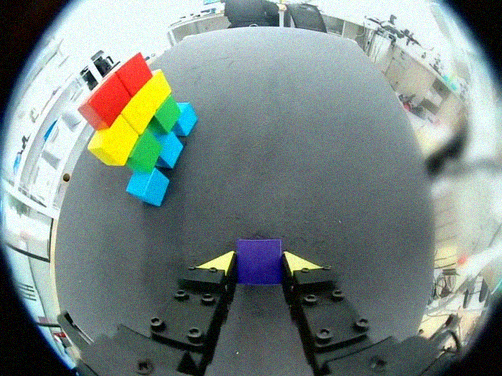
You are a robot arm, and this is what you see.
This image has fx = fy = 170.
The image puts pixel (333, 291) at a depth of 6 centimetres.
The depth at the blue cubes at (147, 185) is 12 centimetres.
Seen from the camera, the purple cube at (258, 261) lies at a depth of 10 centimetres.
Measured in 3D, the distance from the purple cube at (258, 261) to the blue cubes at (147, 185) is 11 centimetres.
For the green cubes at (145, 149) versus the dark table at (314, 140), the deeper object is the dark table.
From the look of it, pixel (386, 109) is 19 centimetres from the camera.
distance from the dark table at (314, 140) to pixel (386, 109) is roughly 18 centimetres
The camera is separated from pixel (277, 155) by 16 centimetres.
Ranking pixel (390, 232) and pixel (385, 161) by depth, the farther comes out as pixel (385, 161).
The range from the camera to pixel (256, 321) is 11 centimetres.
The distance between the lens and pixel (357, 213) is 13 centimetres.
